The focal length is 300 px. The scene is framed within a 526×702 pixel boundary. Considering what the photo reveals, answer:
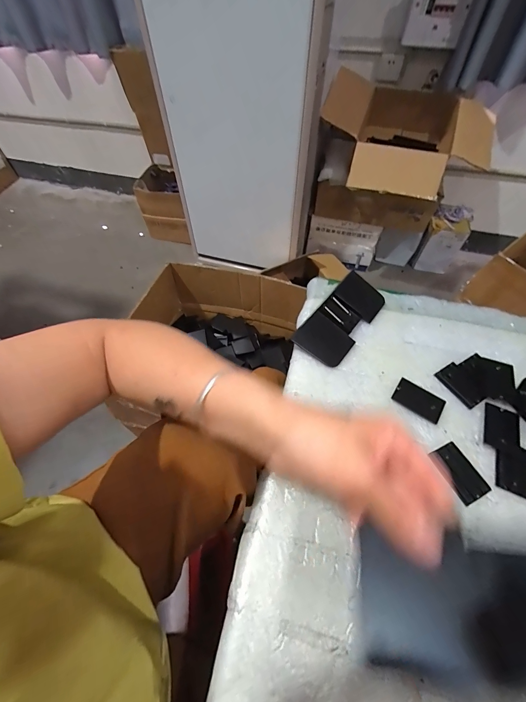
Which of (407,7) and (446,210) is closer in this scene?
(407,7)

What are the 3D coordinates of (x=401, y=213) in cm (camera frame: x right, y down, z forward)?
(59.7, -60.2, 128.5)

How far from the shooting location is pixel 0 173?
189.2 cm

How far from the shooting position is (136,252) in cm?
177.1

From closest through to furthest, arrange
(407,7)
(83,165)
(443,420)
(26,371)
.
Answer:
(26,371), (443,420), (407,7), (83,165)

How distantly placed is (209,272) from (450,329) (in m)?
0.77

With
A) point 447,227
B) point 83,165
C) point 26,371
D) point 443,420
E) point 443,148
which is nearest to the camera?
point 26,371

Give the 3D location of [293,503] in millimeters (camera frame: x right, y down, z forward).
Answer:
(31, 153, 325)

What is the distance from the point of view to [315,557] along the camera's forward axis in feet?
0.99

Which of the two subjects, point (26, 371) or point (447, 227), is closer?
point (26, 371)

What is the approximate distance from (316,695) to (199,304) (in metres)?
1.06

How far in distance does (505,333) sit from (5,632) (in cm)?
56.5

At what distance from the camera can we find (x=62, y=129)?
5.690ft

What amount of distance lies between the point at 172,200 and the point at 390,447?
5.508 ft

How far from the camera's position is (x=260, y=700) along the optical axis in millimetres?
255

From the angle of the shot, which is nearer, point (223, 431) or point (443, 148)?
point (223, 431)

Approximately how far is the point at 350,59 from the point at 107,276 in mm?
1581

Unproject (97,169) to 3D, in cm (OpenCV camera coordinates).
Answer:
(-111.2, -123.1, 194.1)

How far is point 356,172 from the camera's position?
1.05 m

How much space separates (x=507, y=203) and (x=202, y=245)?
5.023 feet

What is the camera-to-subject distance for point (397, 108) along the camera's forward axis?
3.871ft

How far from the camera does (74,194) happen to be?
209.3 cm

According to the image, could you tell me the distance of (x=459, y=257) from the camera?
1654mm
